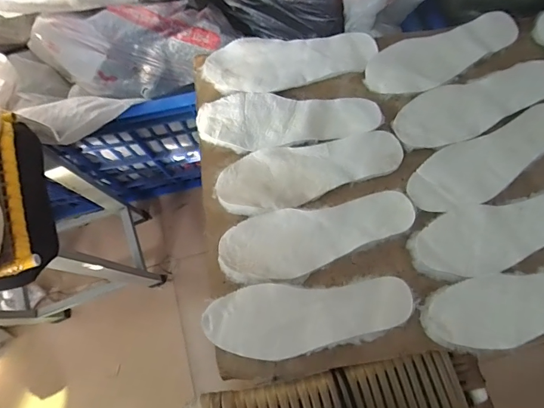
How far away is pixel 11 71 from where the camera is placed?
2.311 ft

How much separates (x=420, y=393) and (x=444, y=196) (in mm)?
259

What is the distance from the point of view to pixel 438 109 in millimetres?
544

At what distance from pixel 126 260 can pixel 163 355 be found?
0.945 ft

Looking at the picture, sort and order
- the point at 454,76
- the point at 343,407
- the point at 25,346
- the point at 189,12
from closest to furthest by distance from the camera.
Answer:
1. the point at 343,407
2. the point at 454,76
3. the point at 189,12
4. the point at 25,346

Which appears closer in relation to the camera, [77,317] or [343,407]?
[343,407]

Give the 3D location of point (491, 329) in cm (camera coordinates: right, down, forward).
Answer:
(27.3, 15.6, 45.9)

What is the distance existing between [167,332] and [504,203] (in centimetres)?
90.9

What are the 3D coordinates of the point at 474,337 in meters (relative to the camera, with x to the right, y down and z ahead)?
(0.252, 0.167, 0.462)

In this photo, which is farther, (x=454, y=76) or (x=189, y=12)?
(x=189, y=12)

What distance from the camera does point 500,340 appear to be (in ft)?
1.490

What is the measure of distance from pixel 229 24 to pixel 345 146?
350 mm

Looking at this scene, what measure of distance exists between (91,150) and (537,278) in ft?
2.640

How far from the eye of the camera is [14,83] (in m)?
0.711

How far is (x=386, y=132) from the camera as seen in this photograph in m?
0.537

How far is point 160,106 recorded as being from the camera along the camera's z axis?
2.251 ft

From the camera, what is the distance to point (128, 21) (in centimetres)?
62.8

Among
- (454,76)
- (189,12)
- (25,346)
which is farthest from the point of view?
(25,346)

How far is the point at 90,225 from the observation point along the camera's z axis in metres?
1.163

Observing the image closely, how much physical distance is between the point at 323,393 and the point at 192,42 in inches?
22.56

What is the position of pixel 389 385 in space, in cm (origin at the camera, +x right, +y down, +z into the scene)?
(15.4, 23.6, 49.0)

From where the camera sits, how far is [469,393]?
0.494 metres

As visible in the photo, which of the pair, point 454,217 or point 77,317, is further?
point 77,317
